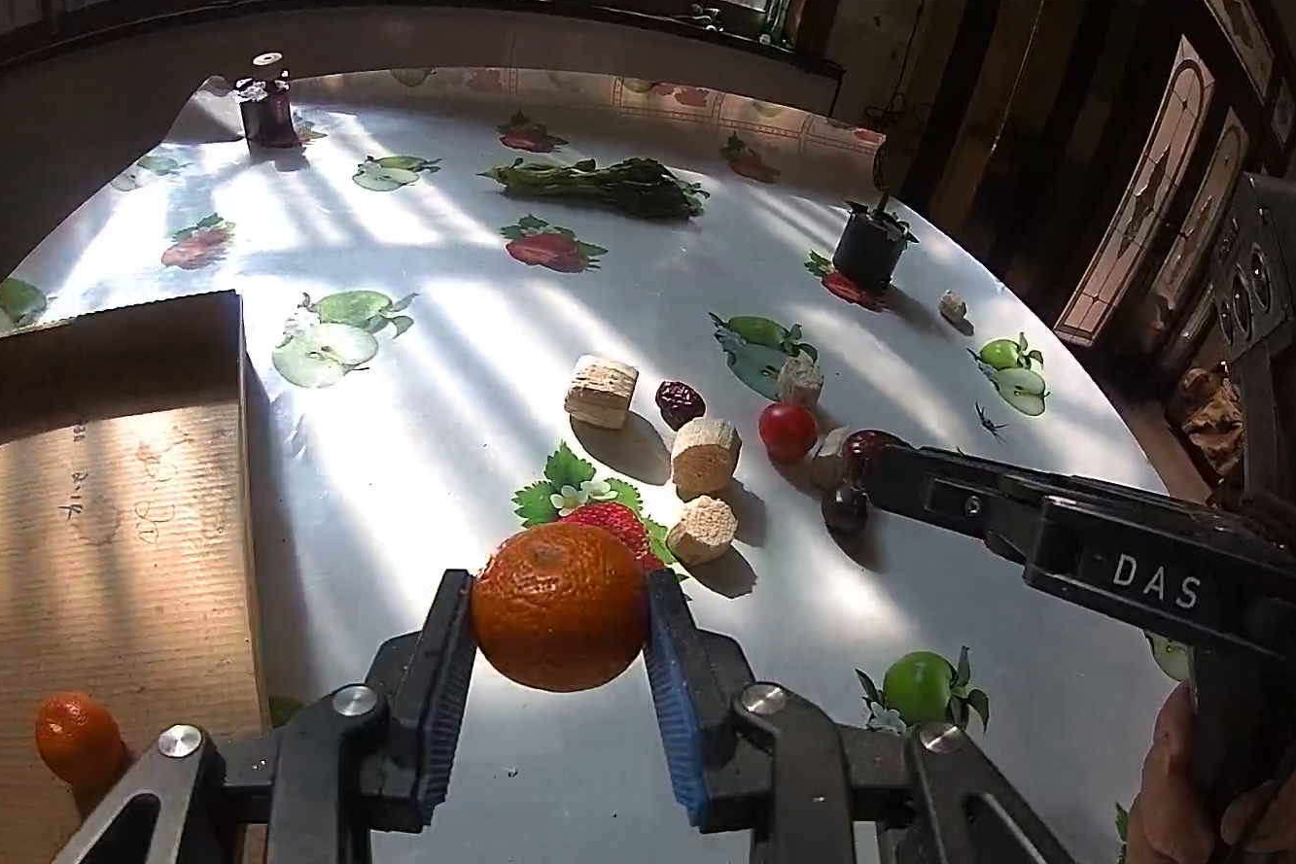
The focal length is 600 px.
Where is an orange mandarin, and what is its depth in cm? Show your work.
Location: (561, 607)
Opposite edges: (471, 606), (645, 606)
Apparent span = 645 - 471 = 174 px
Actual span ~ 3.3 cm
Distance from the camera = focal length * actual span / apparent span = 600 * 3.3 / 174 = 11.4 cm
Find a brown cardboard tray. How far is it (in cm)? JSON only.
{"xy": [78, 457], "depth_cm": 22.3}
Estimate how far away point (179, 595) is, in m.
0.194
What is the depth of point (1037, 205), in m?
1.081
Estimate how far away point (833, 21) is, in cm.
108.4
